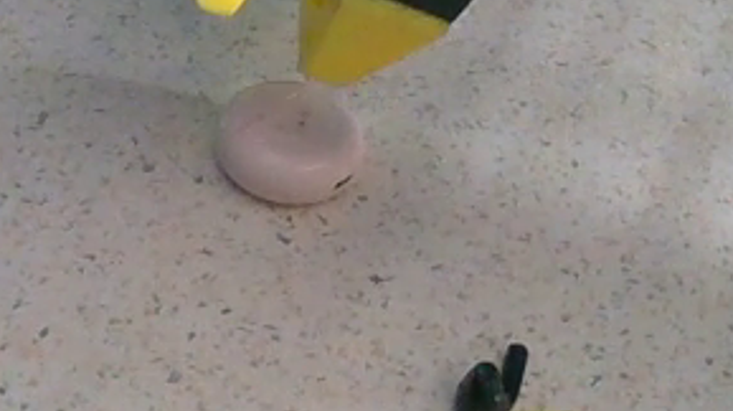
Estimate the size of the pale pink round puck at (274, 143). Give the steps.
Real size ≈ 4.9 cm
Edge pixels: (216, 143), (363, 143)
Size in pixels = 363 − 216 = 147 px
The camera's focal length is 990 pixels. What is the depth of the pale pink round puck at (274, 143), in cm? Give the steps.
Depth = focal length × real size ÷ size in pixels = 990 × 4.9 ÷ 147 = 33.0 cm
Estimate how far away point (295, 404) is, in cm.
26.7
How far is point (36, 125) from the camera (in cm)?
34.5
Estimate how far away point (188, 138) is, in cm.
34.6
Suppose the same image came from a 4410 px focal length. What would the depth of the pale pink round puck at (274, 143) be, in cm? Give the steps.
Depth = focal length × real size ÷ size in pixels = 4410 × 4.9 ÷ 147 = 147.0 cm
